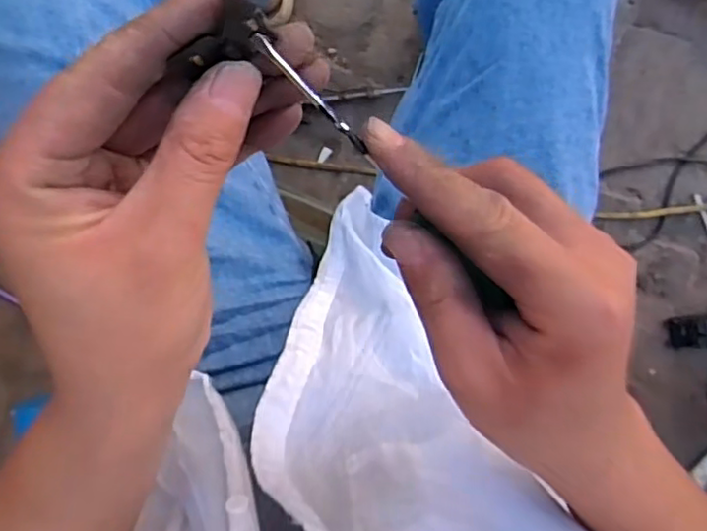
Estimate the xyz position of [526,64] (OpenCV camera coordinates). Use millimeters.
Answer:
(115, -136, 411)

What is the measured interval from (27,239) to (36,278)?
1.2 cm

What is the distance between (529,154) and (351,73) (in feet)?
1.721

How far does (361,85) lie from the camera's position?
2.924 ft

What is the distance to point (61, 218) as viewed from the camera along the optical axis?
0.175 metres

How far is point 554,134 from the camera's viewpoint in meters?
0.419

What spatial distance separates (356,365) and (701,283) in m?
0.788

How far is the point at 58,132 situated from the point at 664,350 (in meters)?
1.008

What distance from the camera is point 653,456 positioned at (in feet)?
0.896

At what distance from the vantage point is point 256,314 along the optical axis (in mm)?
465

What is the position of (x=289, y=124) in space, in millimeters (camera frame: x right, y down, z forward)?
(-21, -47, 204)

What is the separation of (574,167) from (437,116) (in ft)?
0.349

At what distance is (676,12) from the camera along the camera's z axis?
89.7 cm

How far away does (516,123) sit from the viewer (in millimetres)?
422

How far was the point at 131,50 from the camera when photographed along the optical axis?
163 millimetres

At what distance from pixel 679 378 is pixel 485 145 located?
74.7 centimetres

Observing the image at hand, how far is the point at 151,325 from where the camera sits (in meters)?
0.184

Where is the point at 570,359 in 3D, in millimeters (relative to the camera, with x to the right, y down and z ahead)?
(67, 27, 201)

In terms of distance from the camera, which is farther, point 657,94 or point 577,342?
point 657,94
